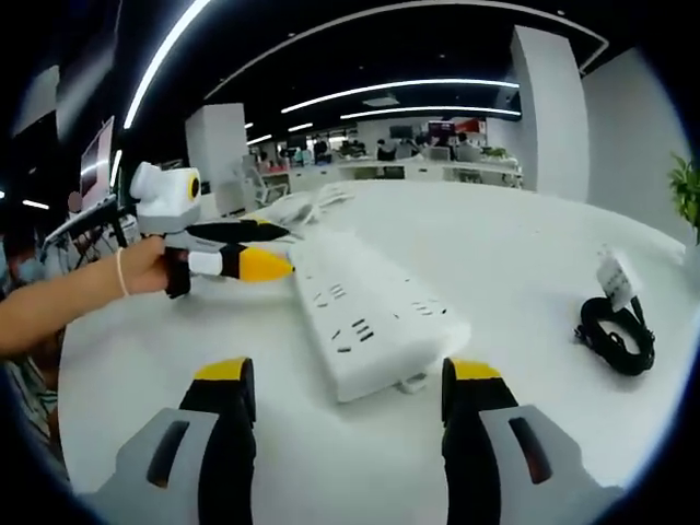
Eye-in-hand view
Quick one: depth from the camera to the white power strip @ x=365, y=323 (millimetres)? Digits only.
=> 135
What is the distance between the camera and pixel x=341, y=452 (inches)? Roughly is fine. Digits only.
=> 3
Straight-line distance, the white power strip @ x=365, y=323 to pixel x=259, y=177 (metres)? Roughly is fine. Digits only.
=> 3.31
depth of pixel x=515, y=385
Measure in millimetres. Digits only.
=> 100
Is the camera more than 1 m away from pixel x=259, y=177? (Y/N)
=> Y.
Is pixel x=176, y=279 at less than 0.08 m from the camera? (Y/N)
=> N.
